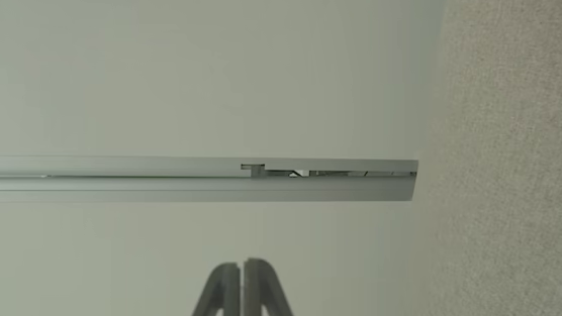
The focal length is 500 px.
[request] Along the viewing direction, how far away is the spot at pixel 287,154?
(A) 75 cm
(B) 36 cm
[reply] A
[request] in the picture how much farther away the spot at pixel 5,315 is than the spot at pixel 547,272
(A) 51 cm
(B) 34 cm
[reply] A
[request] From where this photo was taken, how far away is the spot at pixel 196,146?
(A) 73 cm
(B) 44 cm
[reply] A
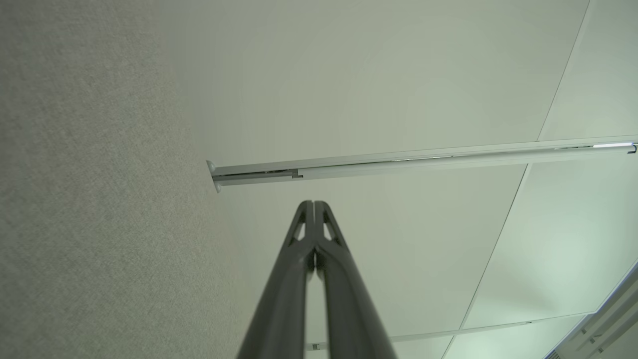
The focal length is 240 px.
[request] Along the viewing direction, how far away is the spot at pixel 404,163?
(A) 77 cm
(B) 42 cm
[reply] A
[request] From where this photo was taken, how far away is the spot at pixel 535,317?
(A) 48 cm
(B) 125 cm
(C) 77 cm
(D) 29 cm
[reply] B
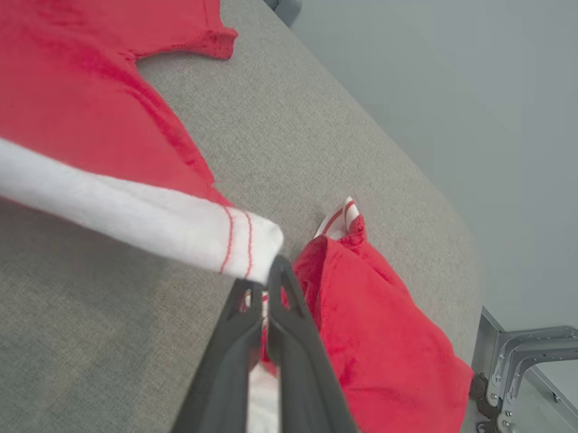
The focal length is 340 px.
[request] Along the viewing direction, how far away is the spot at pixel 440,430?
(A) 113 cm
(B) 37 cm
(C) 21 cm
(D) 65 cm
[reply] C
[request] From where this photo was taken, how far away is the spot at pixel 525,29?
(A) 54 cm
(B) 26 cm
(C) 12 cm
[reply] A
